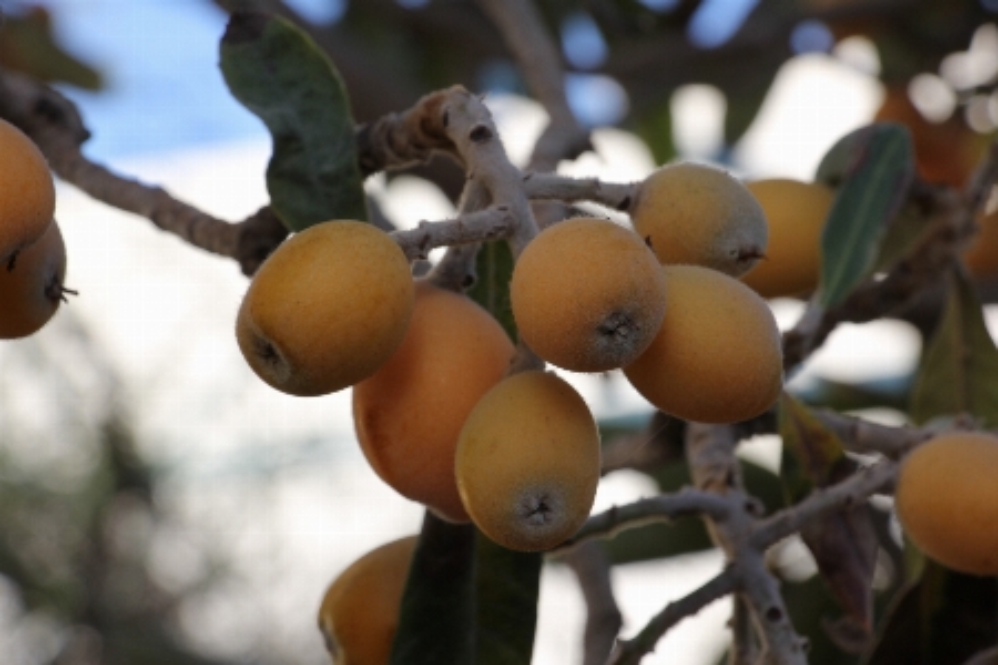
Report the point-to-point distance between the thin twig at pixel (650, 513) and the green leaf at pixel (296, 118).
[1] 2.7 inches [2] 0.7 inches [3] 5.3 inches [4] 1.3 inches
[3] 5.3 inches
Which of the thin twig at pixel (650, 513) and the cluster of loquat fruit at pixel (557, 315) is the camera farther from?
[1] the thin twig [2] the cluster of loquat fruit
[1] the thin twig
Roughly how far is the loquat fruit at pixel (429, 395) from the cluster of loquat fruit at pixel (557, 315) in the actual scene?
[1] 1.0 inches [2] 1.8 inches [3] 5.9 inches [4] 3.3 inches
[2] 1.8 inches
